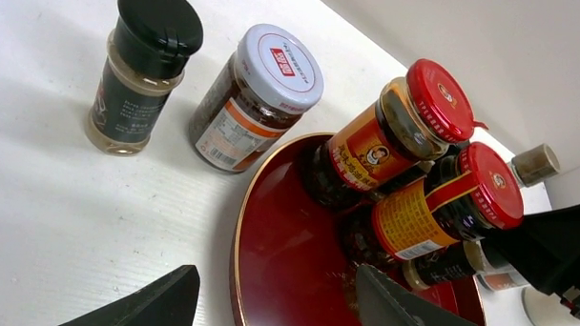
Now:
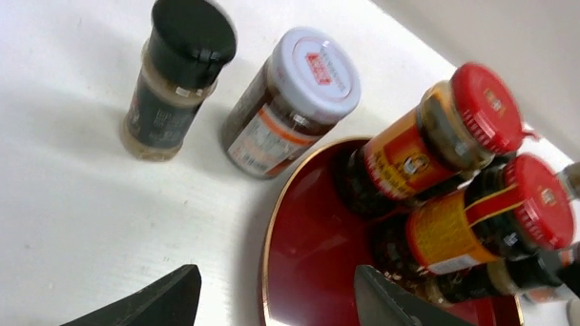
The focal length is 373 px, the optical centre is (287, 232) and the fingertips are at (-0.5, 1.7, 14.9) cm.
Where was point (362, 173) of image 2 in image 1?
[327, 166]
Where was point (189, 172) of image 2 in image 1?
[157, 165]
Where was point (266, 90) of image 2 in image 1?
[233, 82]
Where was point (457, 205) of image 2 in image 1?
[418, 193]
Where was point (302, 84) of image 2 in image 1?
[267, 76]
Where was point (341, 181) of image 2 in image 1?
[307, 175]
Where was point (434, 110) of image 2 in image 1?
[392, 103]
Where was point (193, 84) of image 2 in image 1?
[160, 74]
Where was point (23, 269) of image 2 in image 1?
out of view
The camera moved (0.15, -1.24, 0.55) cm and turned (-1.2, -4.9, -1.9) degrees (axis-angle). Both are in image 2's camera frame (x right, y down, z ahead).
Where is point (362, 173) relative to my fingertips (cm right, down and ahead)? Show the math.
Same point in image 1: (327, 166)
Lens distortion: small
Without the rotation = (327, 166) rotated by (1.2, 4.9, 1.9) degrees = (362, 159)
Parallax in y = 159 - 173 = -14 px
Pixels from centre = 159 - 232 = -73 px
Depth = (focal length * move down - pixels from centre * move ahead) / parallax = (373 * (-1.24) - (-73) * 0.55) / (-14) = (-462.52 - (-40.15)) / (-14) = -422.37 / (-14) = 30.2 cm
Right of the camera = (x - centre x) * depth / focal length = (362 - 287) * 30.2 / 373 = 6.1 cm
Down from the camera = (y - centre y) * depth / focal length = (173 - 232) * 30.2 / 373 = -4.8 cm
From the fingertips = (right, down, depth) - fingertips = (6.1, -4.8, 30.2) - (-0.5, 1.7, 14.9) = (6.6, -6.5, 15.3) cm
Between the fingers? no
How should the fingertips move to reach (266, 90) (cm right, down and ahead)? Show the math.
Same point in image 1: (233, 82)
Lens distortion: small
Without the rotation = (233, 82) rotated by (1.2, 4.9, 1.9) degrees = (270, 73)
Parallax in y = 73 - 90 = -17 px
Pixels from centre = 73 - 232 = -159 px
Depth = (focal length * move down - pixels from centre * move ahead) / parallax = (373 * (-1.24) - (-159) * 0.55) / (-17) = (-462.52 - (-87.45)) / (-17) = -375.07 / (-17) = 22.1 cm
Right of the camera = (x - centre x) * depth / focal length = (266 - 287) * 22.1 / 373 = -1.2 cm
Down from the camera = (y - centre y) * depth / focal length = (90 - 232) * 22.1 / 373 = -8.4 cm
From the fingertips = (right, down, depth) - fingertips = (-1.2, -8.4, 22.1) - (-0.5, 1.7, 14.9) = (-0.7, -10.1, 7.2) cm
Between the fingers? no
